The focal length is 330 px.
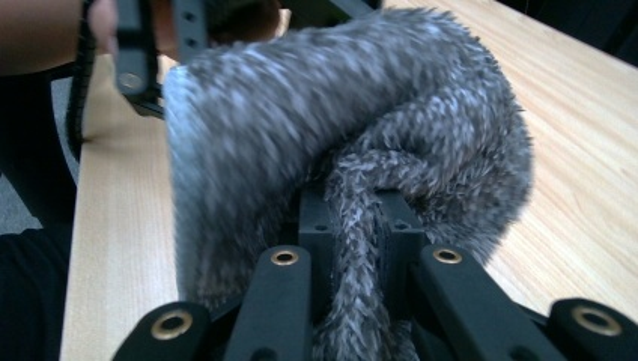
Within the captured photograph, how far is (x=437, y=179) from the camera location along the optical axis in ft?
0.289

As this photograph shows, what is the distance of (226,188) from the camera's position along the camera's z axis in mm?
72

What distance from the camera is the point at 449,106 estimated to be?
84mm

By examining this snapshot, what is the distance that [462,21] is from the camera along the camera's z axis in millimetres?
473

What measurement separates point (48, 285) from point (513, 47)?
55.4cm

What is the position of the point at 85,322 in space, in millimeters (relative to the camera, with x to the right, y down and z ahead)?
(-131, 80, 183)

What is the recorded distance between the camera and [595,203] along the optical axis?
24.9 centimetres

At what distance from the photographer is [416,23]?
0.284 feet

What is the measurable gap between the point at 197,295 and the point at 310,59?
0.214 feet

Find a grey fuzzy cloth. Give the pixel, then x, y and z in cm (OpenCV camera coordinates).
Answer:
(354, 151), at (0.9, -0.8, 8.5)

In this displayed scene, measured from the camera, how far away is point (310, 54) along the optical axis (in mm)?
76

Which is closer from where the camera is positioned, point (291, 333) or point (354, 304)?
point (291, 333)

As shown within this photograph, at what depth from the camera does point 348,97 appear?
3.51 inches

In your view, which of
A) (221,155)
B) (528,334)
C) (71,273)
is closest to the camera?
(528,334)

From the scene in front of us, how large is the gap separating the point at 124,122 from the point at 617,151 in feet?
1.471

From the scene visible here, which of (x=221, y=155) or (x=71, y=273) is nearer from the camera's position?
(x=221, y=155)

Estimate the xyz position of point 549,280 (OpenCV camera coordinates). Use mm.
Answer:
(147, 64, 206)

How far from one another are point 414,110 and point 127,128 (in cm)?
29.3
